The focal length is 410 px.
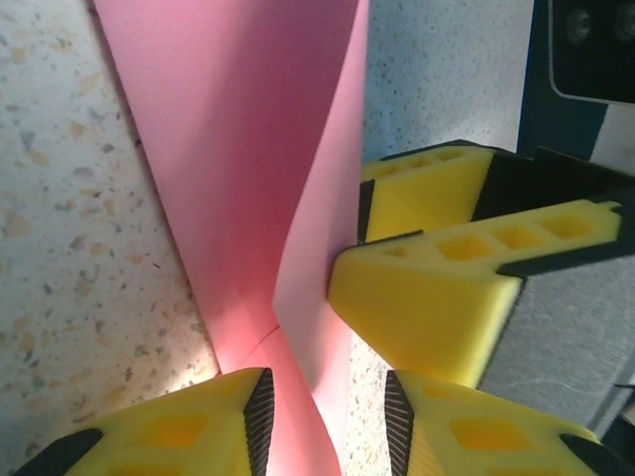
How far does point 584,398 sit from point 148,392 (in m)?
0.097

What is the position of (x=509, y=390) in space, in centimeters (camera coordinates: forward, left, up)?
(8.4, -4.0, -3.2)

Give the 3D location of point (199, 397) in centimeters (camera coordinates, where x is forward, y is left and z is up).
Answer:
(7.4, 2.1, -2.9)

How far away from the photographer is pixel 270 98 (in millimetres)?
103

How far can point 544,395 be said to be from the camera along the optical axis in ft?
0.285

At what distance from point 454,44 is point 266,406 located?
0.225m

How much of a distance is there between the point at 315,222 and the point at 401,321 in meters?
0.031

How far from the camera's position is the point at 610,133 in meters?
0.119

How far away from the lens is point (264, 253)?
0.364ft

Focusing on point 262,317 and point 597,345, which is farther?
point 262,317

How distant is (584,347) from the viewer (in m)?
0.083

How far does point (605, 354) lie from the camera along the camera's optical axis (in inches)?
3.34

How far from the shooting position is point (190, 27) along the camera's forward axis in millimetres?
81

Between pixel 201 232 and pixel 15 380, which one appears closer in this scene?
pixel 15 380

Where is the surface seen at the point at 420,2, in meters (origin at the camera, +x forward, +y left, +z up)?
(0.181, -0.046, 0.106)

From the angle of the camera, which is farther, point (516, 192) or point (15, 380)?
point (516, 192)

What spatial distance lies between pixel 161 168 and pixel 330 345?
0.222 feet

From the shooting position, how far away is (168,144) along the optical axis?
0.269ft

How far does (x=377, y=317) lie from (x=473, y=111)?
25.2 centimetres

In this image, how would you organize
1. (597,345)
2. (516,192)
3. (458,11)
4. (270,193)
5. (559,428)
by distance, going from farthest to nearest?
(458,11) → (516,192) → (270,193) → (597,345) → (559,428)

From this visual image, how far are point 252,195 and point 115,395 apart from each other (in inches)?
2.11

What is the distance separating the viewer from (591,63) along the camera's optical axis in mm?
112

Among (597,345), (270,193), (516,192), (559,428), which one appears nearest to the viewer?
(559,428)
